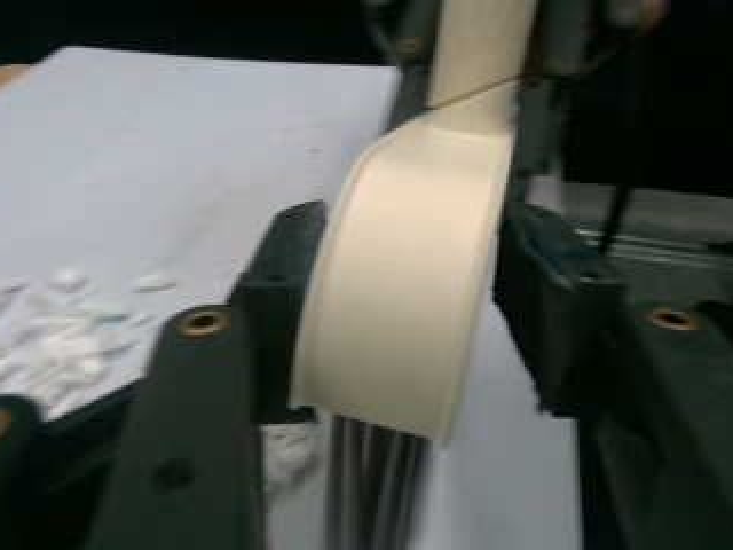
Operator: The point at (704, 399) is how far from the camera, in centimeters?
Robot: It's 5.9 centimetres away.
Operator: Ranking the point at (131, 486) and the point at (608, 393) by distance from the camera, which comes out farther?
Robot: The point at (608, 393) is further.
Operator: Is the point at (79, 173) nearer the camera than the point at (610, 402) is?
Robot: no
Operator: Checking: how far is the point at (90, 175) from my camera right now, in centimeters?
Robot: It's 36.2 centimetres away.
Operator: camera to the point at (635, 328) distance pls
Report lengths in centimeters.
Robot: It's roughly 7.2 centimetres from the lens.
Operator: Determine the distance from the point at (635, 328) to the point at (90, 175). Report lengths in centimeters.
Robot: I get 38.2 centimetres.
